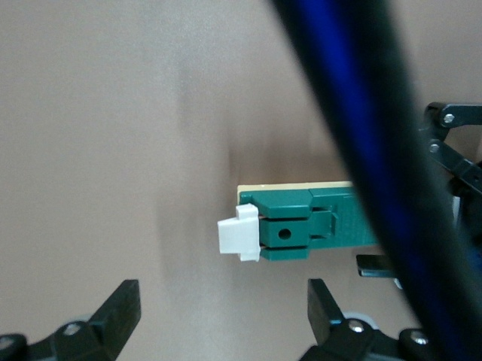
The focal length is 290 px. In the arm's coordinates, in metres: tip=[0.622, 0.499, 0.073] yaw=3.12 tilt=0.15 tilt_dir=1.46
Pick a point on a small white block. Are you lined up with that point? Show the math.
Small white block: at (238, 232)
Spot straight below the gripper: (226, 258)
Error right in the image ≈ 0.008 m
Error up in the image ≈ 0.018 m
Image right, in the arm's axes = (cos(yaw), sin(yaw)) = (cos(3.12), sin(3.12)) = (-1.000, 0.022)
Image up, in the arm's axes = (-sin(yaw), cos(yaw)) = (-0.022, -1.000)
Move = error right * image right + error up * image up = 0.008 * (-1.000, 0.022) + 0.018 * (-0.022, -1.000) = (-0.008, -0.018) m
New position = tip + move = (0.622, 0.499) + (-0.008, -0.018) = (0.614, 0.481) m
Length of the move = sqrt((-0.008)^2 + (-0.018)^2) = 0.01970 m
Lined up (within 0.02 m)? 0.01970 < 0.02, so yes
